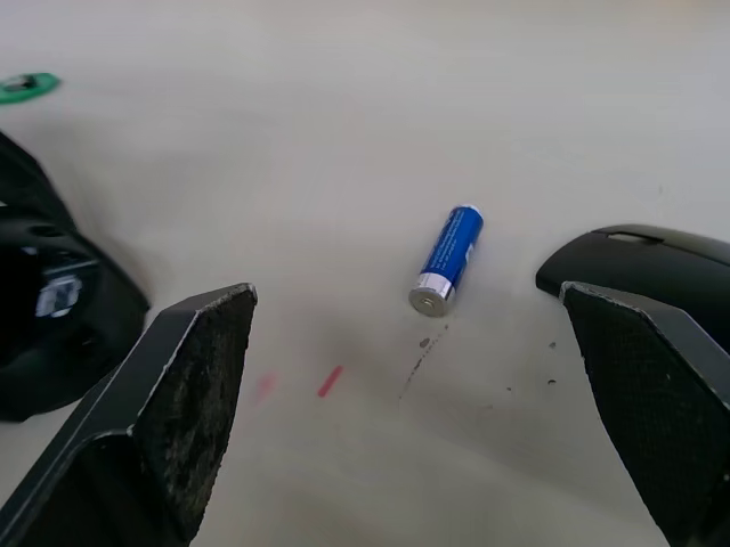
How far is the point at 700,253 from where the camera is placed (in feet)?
0.437

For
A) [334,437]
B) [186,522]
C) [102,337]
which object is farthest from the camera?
[102,337]

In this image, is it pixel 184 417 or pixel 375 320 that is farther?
pixel 375 320

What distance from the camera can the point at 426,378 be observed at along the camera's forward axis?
0.438 feet

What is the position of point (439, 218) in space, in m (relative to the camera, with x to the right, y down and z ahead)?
(0.030, -0.019, 0.184)

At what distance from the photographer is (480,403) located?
124 mm

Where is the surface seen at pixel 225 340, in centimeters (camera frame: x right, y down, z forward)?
(-2.6, 1.4, 8.1)

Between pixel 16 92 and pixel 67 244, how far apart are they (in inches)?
9.72

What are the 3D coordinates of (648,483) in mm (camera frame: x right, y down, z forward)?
(45, 35, 70)

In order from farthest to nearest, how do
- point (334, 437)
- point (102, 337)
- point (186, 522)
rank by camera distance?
1. point (102, 337)
2. point (334, 437)
3. point (186, 522)

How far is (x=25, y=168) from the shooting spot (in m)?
0.168

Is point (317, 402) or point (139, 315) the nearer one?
point (317, 402)

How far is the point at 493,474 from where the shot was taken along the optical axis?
0.346 ft

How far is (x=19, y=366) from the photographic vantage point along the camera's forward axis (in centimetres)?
13.0

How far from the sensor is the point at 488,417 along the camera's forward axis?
120mm

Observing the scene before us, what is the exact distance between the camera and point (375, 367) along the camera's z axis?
0.138 m

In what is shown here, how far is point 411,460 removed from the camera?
115mm

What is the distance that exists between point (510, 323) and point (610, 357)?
64mm

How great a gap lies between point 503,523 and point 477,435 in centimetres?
2.5

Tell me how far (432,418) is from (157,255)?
12.8 centimetres

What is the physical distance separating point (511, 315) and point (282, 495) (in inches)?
3.51
